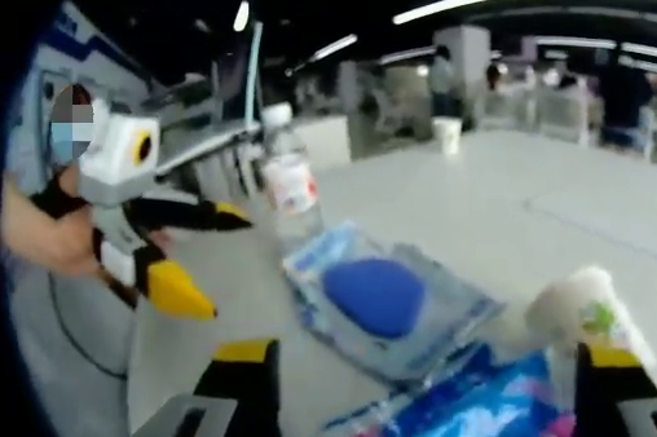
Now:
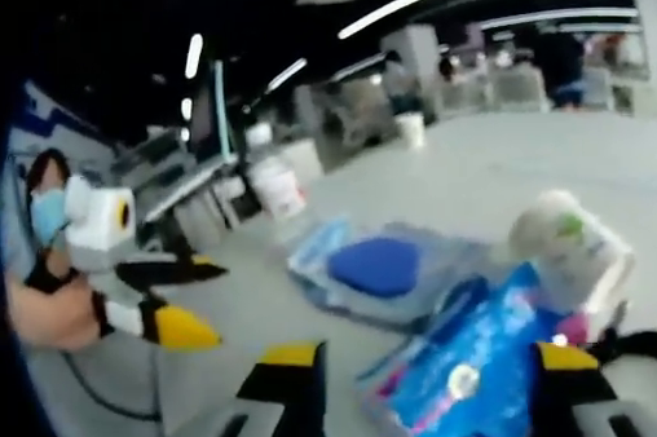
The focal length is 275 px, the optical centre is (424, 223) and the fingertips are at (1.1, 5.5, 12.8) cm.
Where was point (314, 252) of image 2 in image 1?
[311, 261]
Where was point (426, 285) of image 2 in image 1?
[424, 334]
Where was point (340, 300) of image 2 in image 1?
[328, 326]
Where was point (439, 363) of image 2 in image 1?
out of view
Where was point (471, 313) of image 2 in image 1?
[466, 386]
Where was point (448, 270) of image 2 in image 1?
[452, 325]
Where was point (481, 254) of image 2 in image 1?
[492, 313]
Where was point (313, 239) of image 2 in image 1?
[312, 246]
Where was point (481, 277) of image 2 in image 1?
[486, 345]
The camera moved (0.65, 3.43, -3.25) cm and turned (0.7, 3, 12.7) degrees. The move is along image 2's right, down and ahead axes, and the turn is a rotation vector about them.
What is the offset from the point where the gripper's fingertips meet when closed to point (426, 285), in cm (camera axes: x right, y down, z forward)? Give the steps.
Match in image 1: (424, 334)
Lens distortion: too large to triangulate
Estimated depth ≈ 22.7 cm
Right of the camera = (x − centre x) × depth ÷ focal length = (426 − 424) × 22.7 ÷ 275 = 0.2 cm
Down from the camera = (y − centre y) × depth ÷ focal length = (285 − 223) × 22.7 ÷ 275 = 5.1 cm
Offset = (right, down, depth) − fingertips = (0.2, 5.1, 22.7) − (1.1, 5.5, 12.8) = (-0.9, -0.4, 9.9) cm
Would closing now pinch that exact spot? no
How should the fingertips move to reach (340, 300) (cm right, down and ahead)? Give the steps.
Match in image 1: (328, 326)
Lens distortion: too large to triangulate
Estimated depth ≈ 23.3 cm
Right of the camera ≈ -7.5 cm
Down from the camera ≈ 6.9 cm
Offset = (right, down, depth) − fingertips = (-7.5, 6.9, 23.3) − (1.1, 5.5, 12.8) = (-8.6, 1.4, 10.5) cm
Would closing now pinch that exact spot? no
